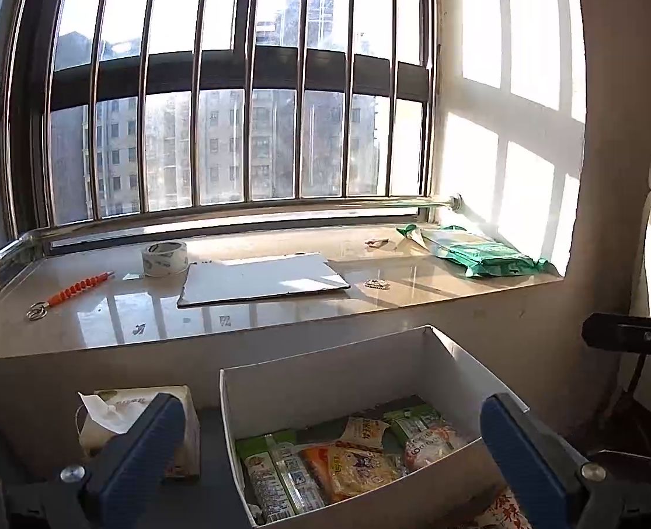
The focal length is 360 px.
Quick one: the white cardboard box at column 342, row 524 or the yellow cartoon packet at column 359, row 468, which is farther out from the camera?
The yellow cartoon packet is deeper.

Which one is farther, camera-wise: the green bag at column 482, row 255 or the cardboard sheet at column 263, row 284?
The green bag.

Which of the round cracker packet at column 430, row 442 and the tape roll at column 164, row 258 is at the front, depth-wise?
It looks like the round cracker packet is nearer.

How far does the point at column 480, row 479 lie from the point of view of this shot?
About 31 cm.

Could you check which is nearer to the camera, the point at column 479, row 315 or the point at column 630, row 273?
The point at column 479, row 315, it seems.

Where along the depth axis is the point at column 104, row 273, counting from the camera?
The point at column 104, row 273 sits about 63 cm away.

